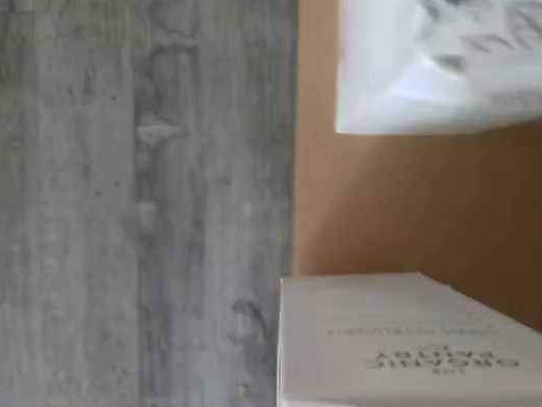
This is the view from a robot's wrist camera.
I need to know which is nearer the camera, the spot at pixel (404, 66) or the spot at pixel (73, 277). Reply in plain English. Comparing the spot at pixel (404, 66) and the spot at pixel (73, 277), the smaller distance from the camera belongs to the spot at pixel (404, 66).
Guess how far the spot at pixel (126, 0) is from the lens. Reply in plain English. Seen from the camera, the spot at pixel (126, 0) lies at a depth of 0.362 m.
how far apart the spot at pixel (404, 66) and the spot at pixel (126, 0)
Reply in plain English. The vector from the spot at pixel (404, 66) to the spot at pixel (126, 0) has a length of 0.275 m.
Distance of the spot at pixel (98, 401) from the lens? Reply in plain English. The spot at pixel (98, 401) sits 0.372 m from the camera.
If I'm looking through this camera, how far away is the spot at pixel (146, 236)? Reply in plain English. The picture puts the spot at pixel (146, 236) at a depth of 0.368 m.
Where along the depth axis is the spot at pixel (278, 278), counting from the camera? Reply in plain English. Judging by eye, the spot at pixel (278, 278) is 0.370 m from the camera.
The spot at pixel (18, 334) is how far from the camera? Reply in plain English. The camera is separated from the spot at pixel (18, 334) by 0.370 m.
